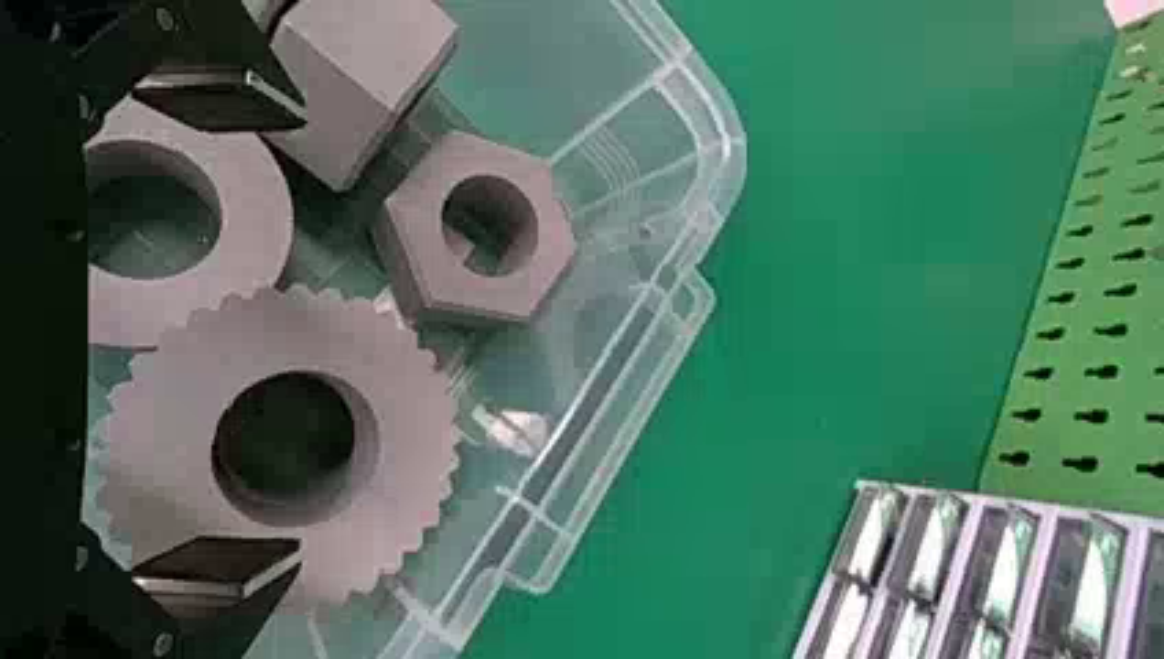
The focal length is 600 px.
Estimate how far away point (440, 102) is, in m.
0.331
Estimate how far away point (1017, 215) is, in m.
0.648
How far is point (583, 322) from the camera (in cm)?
24.5
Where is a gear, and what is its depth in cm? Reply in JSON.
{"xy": [171, 498], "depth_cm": 17.1}
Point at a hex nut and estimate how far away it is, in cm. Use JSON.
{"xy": [473, 177], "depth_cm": 28.1}
